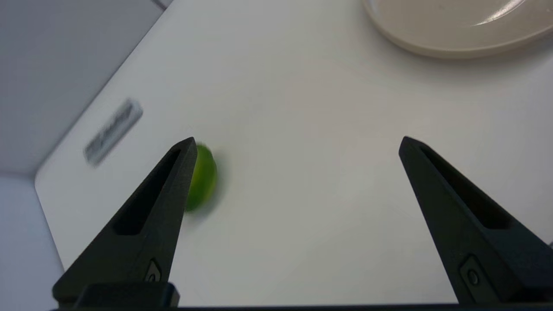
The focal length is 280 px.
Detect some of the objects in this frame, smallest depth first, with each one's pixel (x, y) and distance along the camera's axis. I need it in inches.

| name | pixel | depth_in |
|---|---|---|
| beige bowl | [442, 29] | 11.1 |
| green lime | [204, 178] | 12.5 |

